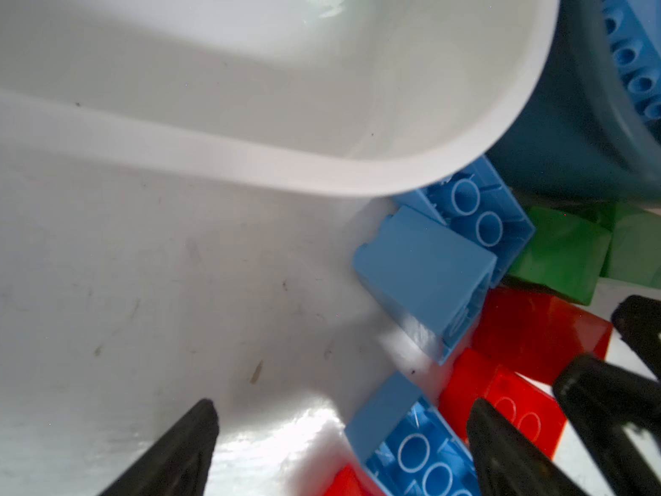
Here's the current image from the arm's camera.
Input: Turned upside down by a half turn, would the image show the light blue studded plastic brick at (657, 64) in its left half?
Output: yes
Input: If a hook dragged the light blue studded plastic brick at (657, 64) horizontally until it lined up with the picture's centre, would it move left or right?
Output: left
